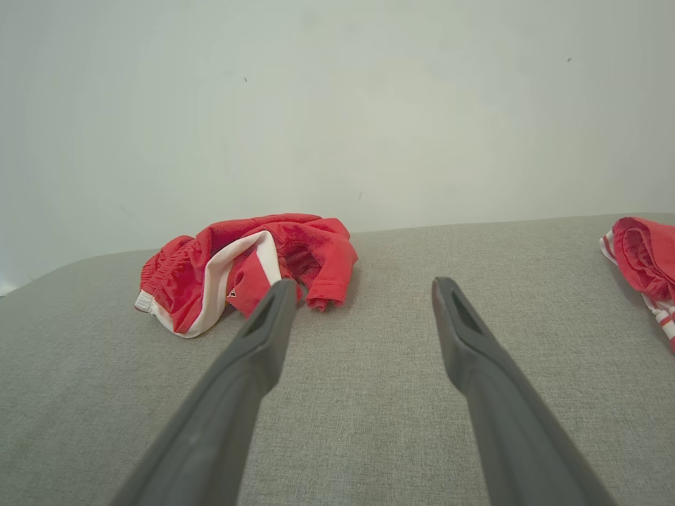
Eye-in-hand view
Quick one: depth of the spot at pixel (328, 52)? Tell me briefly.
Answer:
Maybe 59 cm.
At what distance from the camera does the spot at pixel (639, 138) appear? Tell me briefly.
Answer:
52 cm from the camera.
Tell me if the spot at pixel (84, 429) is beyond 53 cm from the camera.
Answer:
no
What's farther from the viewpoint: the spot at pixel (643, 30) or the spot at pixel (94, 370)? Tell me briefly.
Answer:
My answer is the spot at pixel (643, 30).
